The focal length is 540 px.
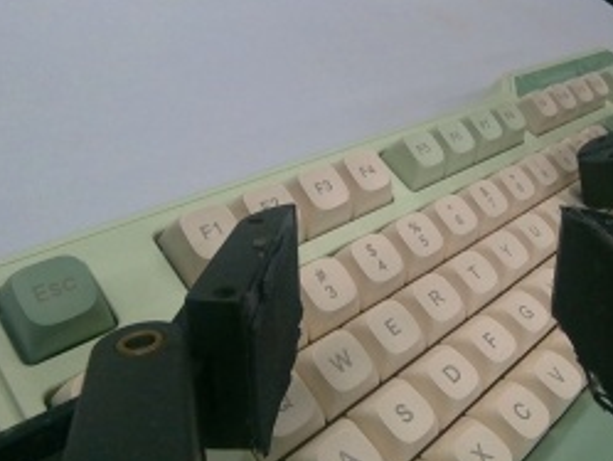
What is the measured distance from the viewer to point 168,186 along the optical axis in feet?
0.658

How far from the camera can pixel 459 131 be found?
19.8 cm

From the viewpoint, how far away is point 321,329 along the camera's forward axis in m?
0.136

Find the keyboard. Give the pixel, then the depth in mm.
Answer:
(345, 191), 162 mm

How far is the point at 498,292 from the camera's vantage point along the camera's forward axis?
16.3 centimetres

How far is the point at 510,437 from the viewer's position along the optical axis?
0.419 feet

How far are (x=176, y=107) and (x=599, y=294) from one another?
7.44 inches

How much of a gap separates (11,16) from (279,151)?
128 millimetres

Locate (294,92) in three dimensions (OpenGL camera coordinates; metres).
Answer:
(-0.005, 0.065, -0.258)

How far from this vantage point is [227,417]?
7.5cm

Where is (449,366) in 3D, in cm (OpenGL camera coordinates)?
(3.8, -3.6, -13.8)

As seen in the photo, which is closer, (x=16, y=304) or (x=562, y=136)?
(x=16, y=304)

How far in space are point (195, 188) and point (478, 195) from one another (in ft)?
0.335

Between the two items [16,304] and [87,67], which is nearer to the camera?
[16,304]

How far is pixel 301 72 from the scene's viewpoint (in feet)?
0.890

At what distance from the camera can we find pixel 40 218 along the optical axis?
17.9 cm

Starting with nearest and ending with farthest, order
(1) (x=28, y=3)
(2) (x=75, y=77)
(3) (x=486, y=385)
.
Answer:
(3) (x=486, y=385) → (2) (x=75, y=77) → (1) (x=28, y=3)

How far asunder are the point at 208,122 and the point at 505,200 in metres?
0.124
